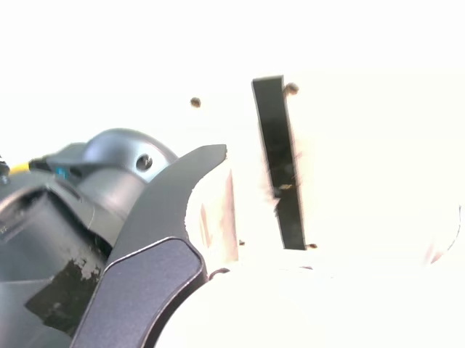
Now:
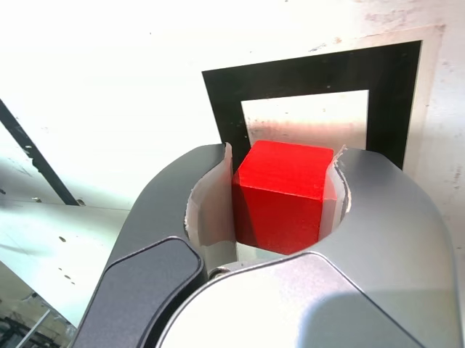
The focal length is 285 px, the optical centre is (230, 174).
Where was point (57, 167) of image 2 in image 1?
[312, 209]
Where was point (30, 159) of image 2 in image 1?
[274, 200]
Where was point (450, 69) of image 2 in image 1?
out of view
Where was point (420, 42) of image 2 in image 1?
out of view
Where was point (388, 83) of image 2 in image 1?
out of view
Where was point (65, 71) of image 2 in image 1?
[435, 108]
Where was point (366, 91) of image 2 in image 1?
out of view
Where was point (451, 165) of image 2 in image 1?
out of view
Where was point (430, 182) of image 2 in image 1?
out of view
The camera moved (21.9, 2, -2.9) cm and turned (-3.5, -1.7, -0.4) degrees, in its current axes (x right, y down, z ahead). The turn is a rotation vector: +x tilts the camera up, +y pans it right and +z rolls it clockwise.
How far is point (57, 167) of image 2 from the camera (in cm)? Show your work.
Match in image 1: (312, 209)
Lens distortion: small
Without the rotation = (312, 209) rotated by (3.5, 1.7, 0.4) degrees = (321, 192)
Parallax in x = 321 − 57 = 264 px
Pixels from centre = 321 − 230 = 91 px
Depth = (focal length × move right − pixels from centre × move ahead) ÷ parallax = (285 × 21.9 − 91 × (-2.9)) ÷ 264 = (6241.5 − (-263.9)) ÷ 264 = 6505.4 ÷ 264 = 24.6 cm
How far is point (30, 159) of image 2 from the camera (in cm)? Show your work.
Match in image 1: (274, 200)
Lens distortion: small
Without the rotation = (274, 200) rotated by (3.5, 1.7, 0.4) degrees = (282, 183)
Parallax in x = 282 − 30 = 252 px
Pixels from centre = 282 − 230 = 52 px
Depth = (focal length × move right − pixels from centre × move ahead) ÷ parallax = (285 × 21.9 − 52 × (-2.9)) ÷ 252 = (6241.5 − (-150.8)) ÷ 252 = 6392.3 ÷ 252 = 25.4 cm
